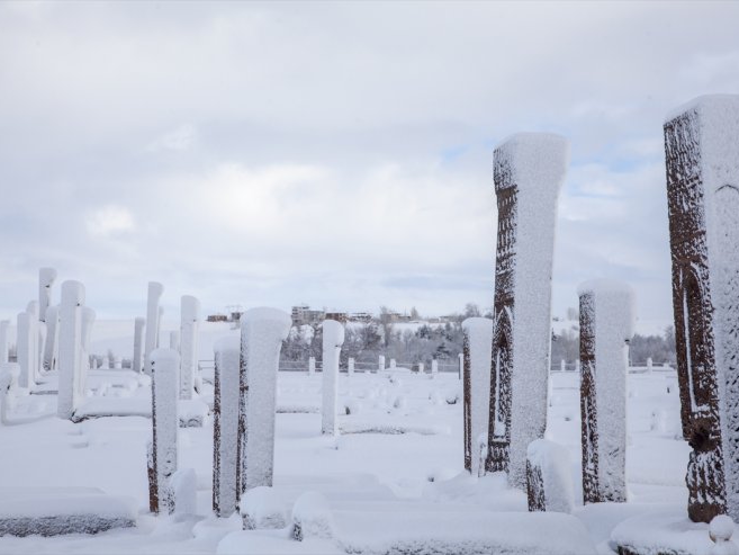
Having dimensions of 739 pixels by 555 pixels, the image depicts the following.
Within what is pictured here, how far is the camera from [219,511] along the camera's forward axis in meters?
7.35

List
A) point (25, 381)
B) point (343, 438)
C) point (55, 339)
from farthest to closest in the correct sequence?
1. point (55, 339)
2. point (25, 381)
3. point (343, 438)

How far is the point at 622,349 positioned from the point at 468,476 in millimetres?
2496

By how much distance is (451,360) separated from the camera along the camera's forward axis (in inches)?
1958

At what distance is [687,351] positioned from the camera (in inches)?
197

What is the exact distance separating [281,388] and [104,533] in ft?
71.4

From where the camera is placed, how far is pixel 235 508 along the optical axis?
7.26 m

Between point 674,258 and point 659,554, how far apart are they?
1955mm

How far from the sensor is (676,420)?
17301 mm

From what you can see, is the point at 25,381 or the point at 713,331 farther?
the point at 25,381

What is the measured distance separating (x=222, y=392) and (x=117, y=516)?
62.8 inches

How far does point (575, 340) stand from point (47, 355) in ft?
128

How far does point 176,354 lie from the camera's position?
27.6 feet

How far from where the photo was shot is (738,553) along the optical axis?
4.05 metres

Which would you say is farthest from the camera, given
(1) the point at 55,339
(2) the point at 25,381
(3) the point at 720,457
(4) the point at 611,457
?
(1) the point at 55,339

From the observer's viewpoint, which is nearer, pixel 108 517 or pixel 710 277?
pixel 710 277

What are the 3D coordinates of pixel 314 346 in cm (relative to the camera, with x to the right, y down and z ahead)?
(-394, 491, 5372)

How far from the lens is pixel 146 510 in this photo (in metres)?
8.55

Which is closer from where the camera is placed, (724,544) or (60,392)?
(724,544)

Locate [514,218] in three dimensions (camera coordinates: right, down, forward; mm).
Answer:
(1434, -578, 7406)

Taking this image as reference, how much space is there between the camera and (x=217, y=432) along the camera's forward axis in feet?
24.7

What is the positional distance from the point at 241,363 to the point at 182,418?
1016 centimetres

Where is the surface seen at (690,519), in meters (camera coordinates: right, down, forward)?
(2.09, 1.58, 4.89)
